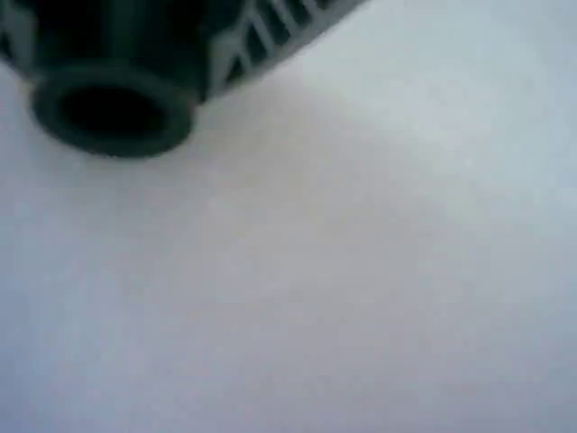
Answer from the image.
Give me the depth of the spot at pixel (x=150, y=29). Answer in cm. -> 7.5 cm.
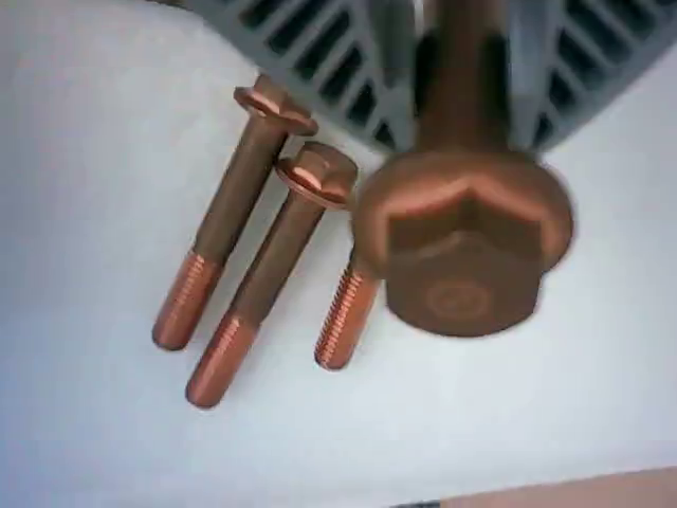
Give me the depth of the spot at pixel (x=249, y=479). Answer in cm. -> 21.6 cm.
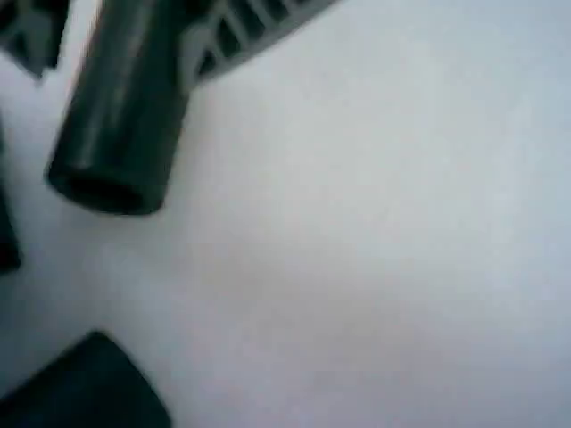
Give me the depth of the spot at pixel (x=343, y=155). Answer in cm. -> 16.1 cm.
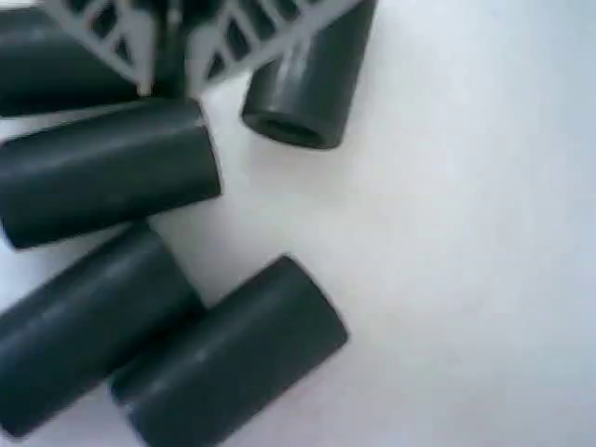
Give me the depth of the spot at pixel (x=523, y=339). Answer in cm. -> 19.3 cm.
